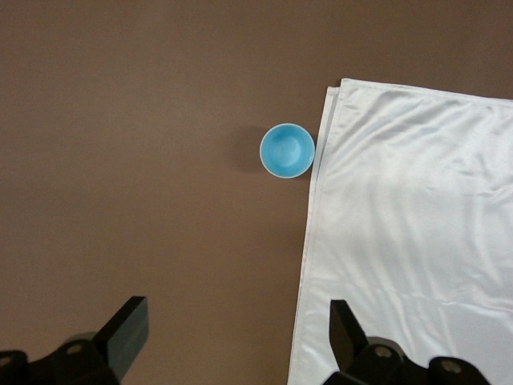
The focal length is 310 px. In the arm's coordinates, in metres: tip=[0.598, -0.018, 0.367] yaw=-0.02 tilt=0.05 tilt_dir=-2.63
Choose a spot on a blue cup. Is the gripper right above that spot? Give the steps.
Blue cup: pixel (287, 147)
Where the gripper would land: (262, 207)
Offset right in the image: about 0.043 m
Offset up in the image: about 0.100 m
Image right, in the arm's axes = (cos(yaw), sin(yaw)) = (cos(-0.02), sin(-0.02)) = (1.000, -0.020)
Image up, in the arm's axes = (-sin(yaw), cos(yaw)) = (0.020, 1.000)
Move = offset right * image right + offset up * image up = 0.043 * (1.000, -0.020) + 0.100 * (0.020, 1.000) = (0.045, 0.099) m
Goal = tip + move = (0.598, -0.018) + (0.045, 0.099) = (0.643, 0.081) m
Length of the move = sqrt(0.045^2 + 0.099^2) = 0.109 m
Lined up (within 0.02 m)? 0.109 >= 0.02, so no
